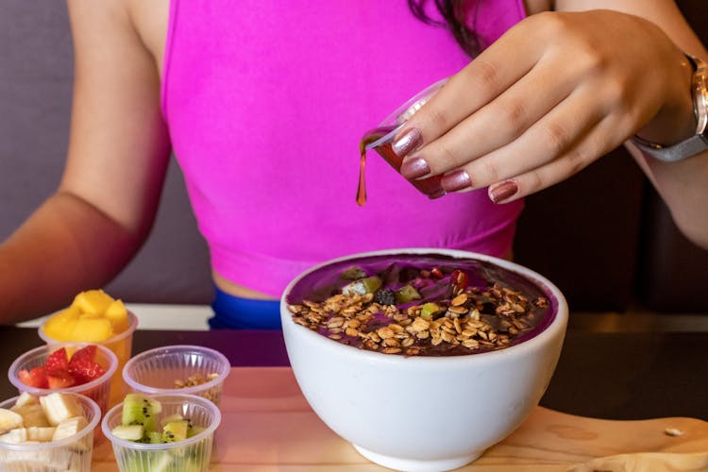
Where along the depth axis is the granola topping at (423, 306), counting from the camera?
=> 59.6 centimetres.
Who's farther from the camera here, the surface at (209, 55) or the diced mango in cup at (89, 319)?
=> The surface at (209, 55).
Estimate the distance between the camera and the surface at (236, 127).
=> 79.1 centimetres.
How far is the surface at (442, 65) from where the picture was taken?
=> 77.6 centimetres.
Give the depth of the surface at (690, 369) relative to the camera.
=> 70.1 centimetres.
